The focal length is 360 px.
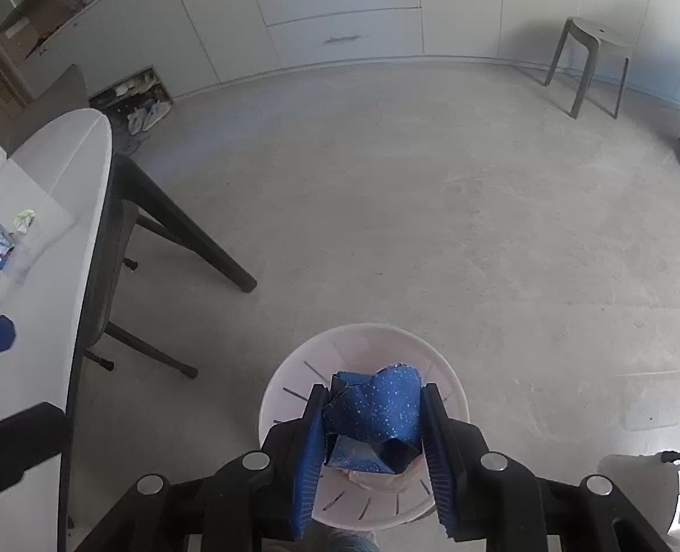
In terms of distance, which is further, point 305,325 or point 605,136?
point 605,136

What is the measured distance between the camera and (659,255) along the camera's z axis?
87.7 centimetres

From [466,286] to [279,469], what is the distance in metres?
0.987

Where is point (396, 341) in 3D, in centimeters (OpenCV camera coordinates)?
(7.0, 8.2, 43.4)

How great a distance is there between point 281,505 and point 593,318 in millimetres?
1091

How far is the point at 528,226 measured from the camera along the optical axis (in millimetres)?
1036

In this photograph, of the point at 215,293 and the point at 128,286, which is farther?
the point at 128,286

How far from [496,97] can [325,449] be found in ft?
5.651

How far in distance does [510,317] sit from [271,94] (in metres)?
1.602

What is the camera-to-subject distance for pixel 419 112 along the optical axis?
140.3 cm

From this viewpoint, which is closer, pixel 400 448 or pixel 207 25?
pixel 400 448

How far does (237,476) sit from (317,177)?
131.4cm

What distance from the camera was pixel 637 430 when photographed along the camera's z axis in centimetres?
65.7

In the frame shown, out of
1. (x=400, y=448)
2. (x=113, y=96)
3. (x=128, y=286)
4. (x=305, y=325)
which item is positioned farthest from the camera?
(x=113, y=96)

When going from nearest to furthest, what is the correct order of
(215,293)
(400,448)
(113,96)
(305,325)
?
1. (400,448)
2. (305,325)
3. (215,293)
4. (113,96)

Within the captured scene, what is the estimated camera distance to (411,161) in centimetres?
126.4

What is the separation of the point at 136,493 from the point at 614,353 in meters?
1.116

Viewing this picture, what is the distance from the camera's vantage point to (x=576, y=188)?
42.18 inches

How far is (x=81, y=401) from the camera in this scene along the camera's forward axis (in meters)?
1.078

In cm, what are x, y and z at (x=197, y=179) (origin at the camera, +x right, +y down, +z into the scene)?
(-65.5, -44.8, 148.8)

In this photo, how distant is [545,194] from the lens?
42.72 inches

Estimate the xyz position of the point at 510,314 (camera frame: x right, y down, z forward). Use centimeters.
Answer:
(47.9, 10.4, 91.3)

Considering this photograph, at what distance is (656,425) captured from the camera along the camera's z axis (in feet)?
2.108
